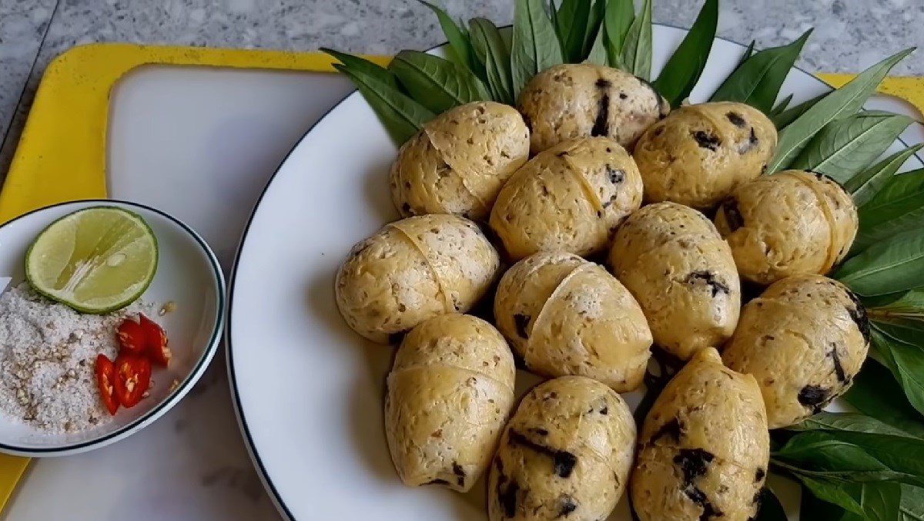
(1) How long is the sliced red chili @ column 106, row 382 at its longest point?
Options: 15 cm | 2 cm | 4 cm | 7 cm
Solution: 2 cm
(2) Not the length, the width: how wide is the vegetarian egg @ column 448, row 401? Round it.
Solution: 3 cm
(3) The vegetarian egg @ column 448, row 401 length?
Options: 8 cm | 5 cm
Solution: 5 cm
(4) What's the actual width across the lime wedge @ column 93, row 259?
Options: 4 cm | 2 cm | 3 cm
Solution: 4 cm
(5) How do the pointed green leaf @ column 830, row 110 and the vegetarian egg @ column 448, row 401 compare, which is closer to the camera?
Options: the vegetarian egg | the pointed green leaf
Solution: the vegetarian egg
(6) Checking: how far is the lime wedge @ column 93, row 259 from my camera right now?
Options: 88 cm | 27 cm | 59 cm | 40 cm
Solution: 40 cm
